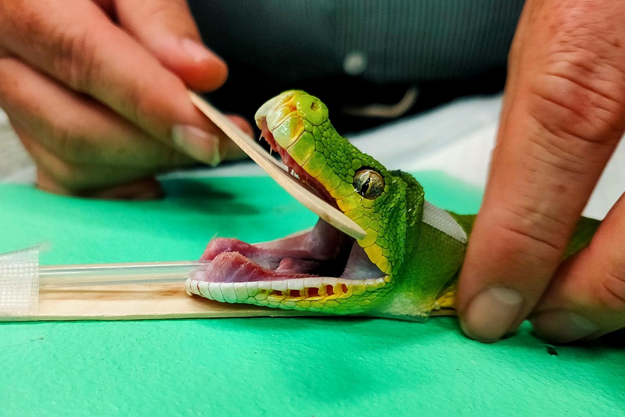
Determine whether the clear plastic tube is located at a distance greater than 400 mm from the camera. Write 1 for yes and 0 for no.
0
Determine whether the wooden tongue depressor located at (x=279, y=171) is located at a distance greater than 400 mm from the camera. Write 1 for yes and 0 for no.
0
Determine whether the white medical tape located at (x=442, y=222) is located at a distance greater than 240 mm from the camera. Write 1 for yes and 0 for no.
0
